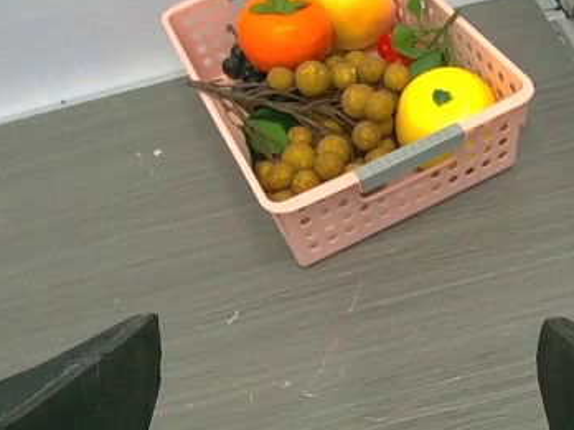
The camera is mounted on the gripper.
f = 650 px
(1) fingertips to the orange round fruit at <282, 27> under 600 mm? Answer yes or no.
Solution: yes
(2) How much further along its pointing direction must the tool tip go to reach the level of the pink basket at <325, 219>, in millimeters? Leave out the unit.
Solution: 229
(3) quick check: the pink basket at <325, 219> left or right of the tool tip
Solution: left
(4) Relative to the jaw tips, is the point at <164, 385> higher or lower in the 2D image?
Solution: lower
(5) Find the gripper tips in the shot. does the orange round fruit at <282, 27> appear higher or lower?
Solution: higher
